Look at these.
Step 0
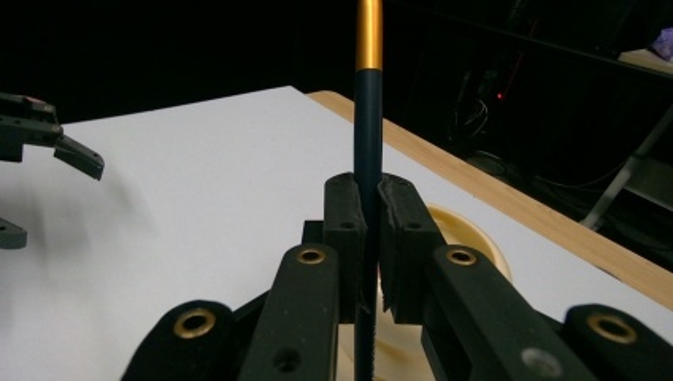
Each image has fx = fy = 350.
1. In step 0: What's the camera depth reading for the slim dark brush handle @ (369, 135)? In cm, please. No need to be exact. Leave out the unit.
10
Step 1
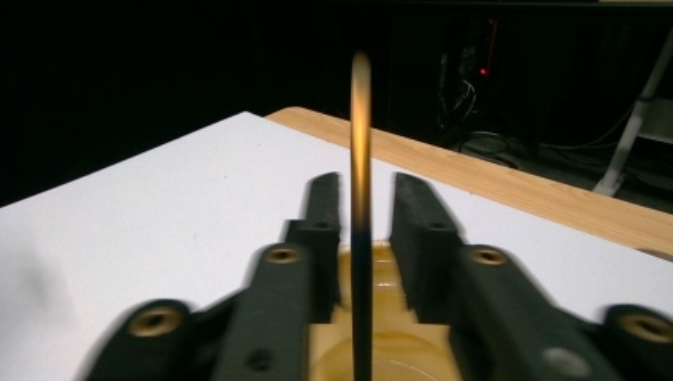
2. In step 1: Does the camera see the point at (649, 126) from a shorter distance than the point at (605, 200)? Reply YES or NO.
NO
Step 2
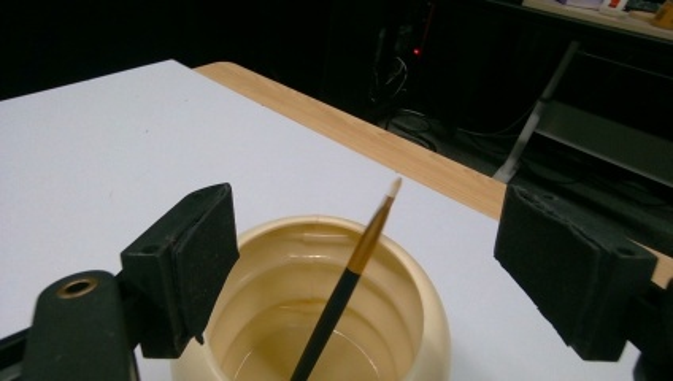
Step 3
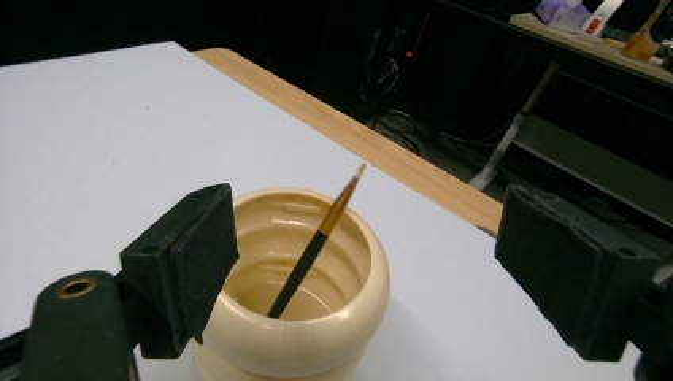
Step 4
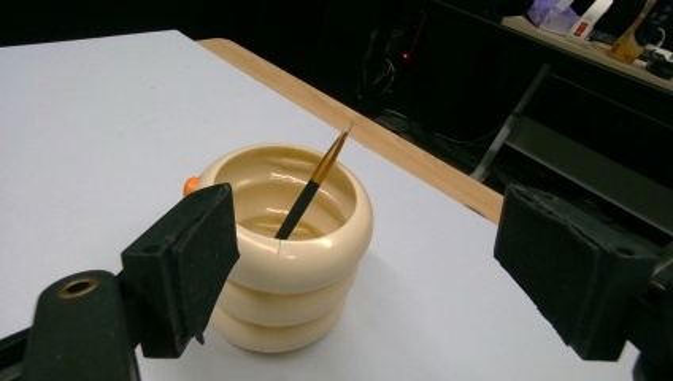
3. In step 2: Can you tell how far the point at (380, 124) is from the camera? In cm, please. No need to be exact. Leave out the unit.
178
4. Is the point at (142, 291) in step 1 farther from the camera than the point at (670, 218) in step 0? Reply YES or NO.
NO
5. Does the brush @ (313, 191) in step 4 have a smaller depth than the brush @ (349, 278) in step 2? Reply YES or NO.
NO
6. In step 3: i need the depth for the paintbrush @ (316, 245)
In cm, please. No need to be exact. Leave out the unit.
19
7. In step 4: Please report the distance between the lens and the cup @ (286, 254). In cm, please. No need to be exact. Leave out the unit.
16
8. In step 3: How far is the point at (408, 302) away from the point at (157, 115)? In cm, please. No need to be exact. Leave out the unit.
34
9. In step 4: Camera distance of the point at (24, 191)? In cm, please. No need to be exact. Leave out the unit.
27
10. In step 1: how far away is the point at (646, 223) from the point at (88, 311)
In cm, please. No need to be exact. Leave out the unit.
47
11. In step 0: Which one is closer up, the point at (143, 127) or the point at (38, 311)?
point at (38, 311)
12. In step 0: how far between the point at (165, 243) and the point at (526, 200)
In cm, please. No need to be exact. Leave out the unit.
43
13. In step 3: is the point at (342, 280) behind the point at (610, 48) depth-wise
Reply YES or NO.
NO
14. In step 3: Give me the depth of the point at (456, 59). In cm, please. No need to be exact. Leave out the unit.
158
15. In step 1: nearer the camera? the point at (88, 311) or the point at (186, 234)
point at (88, 311)
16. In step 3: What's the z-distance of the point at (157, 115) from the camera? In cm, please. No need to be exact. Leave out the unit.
39
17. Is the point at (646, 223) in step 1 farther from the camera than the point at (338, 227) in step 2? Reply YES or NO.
YES
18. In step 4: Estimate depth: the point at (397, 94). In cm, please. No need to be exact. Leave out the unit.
194
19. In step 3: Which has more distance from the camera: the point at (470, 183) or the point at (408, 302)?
point at (470, 183)
